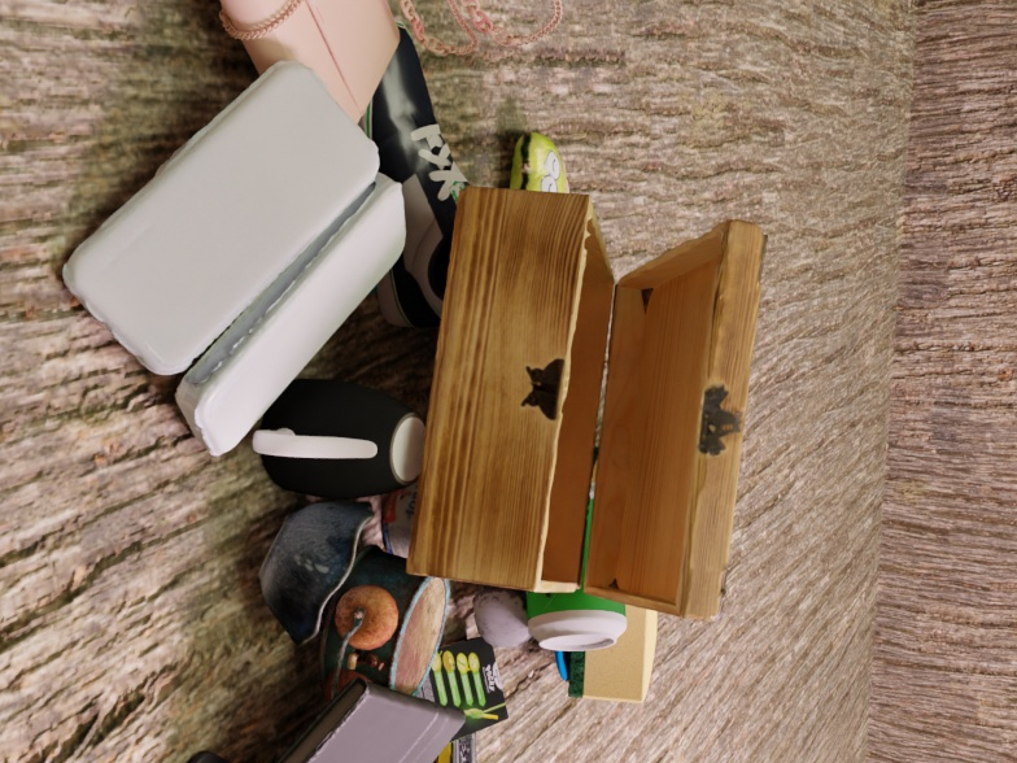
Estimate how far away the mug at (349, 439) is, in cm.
82.9
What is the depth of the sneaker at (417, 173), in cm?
90.5
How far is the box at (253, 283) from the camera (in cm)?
74.1
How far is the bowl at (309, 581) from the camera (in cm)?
83.9
